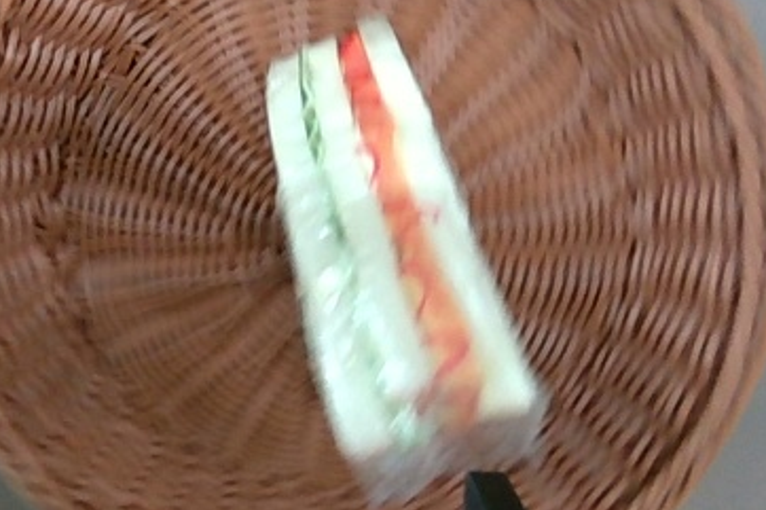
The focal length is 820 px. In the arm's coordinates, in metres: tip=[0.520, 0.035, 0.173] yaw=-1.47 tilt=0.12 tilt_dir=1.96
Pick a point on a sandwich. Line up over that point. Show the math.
Sandwich: at (394, 265)
Spot straight below the gripper: (307, 265)
Error right in the picture: about 0.034 m
Error up in the picture: about 0.027 m
Picture right, in the arm's axes = (cos(yaw), sin(yaw)) = (cos(-1.47), sin(-1.47)) = (0.101, -0.995)
Picture up, in the arm's axes = (-sin(yaw), cos(yaw)) = (0.995, 0.101)
Move = error right * picture right + error up * picture up = 0.034 * (0.101, -0.995) + 0.027 * (0.995, 0.101) = (0.030, -0.031) m
New position = tip + move = (0.520, 0.035) + (0.030, -0.031) = (0.550, 0.004) m
Length of the move = sqrt(0.030^2 + (-0.031)^2) = 0.043 m
Lined up already (within 0.02 m)? 0.043 >= 0.02, so no
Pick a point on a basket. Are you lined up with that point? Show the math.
Basket: at (94, 335)
Spot straight below the gripper: (307, 265)
Error right in the picture: about -0.085 m
Error up in the picture: about -0.028 m
Picture right, in the arm's axes = (cos(yaw), sin(yaw)) = (cos(-1.47), sin(-1.47)) = (0.101, -0.995)
Picture up, in the arm's axes = (-sin(yaw), cos(yaw)) = (0.995, 0.101)
Move = error right * picture right + error up * picture up = -0.085 * (0.101, -0.995) + (-0.028) * (0.995, 0.101) = (-0.036, 0.082) m
New position = tip + move = (0.520, 0.035) + (-0.036, 0.082) = (0.484, 0.117) m
Length of the move = sqrt((-0.036)^2 + 0.082^2) = 0.090 m
Lined up (within 0.02 m)? 0.090 >= 0.02, so no
